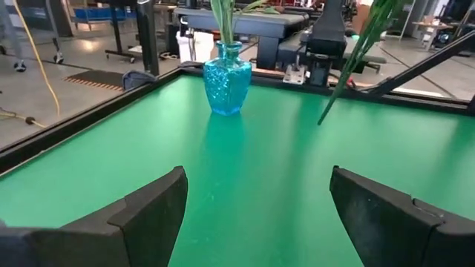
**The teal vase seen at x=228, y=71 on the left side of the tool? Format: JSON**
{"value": true}

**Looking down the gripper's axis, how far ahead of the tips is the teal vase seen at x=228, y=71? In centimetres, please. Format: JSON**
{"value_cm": 31.3}

